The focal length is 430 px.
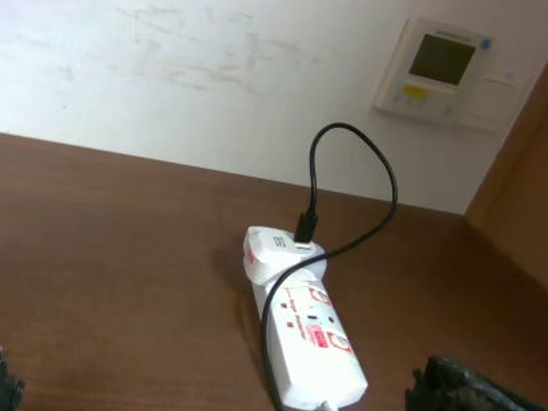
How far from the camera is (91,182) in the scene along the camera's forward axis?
0.495m

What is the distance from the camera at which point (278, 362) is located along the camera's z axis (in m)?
0.318

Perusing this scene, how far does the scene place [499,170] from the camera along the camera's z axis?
29.00 inches

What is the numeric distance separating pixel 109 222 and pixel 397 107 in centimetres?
43.4

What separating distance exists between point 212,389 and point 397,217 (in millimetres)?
466

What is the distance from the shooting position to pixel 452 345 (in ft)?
1.435

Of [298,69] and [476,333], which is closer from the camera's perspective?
[476,333]

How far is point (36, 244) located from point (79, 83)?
0.845 ft

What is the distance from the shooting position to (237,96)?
23.35 inches

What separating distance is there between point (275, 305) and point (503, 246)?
0.486 m

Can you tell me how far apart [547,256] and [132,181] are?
568 millimetres

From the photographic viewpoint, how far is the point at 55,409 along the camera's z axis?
0.796ft

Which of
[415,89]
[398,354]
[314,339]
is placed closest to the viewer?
[314,339]

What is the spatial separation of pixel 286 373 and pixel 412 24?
487mm

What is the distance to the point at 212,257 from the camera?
43.9 cm

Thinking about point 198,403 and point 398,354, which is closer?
point 198,403

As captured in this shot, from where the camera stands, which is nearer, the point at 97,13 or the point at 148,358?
the point at 148,358

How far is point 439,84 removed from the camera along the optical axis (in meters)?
0.646

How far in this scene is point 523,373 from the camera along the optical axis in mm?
433

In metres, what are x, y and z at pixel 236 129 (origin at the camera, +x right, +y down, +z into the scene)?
(-0.056, -0.108, 0.616)

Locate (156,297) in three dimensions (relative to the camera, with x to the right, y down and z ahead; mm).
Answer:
(-101, 79, 359)

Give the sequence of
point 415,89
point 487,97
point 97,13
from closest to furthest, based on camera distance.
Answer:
point 97,13
point 415,89
point 487,97

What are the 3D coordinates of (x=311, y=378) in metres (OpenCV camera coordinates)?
(0.026, 0.121, 0.304)
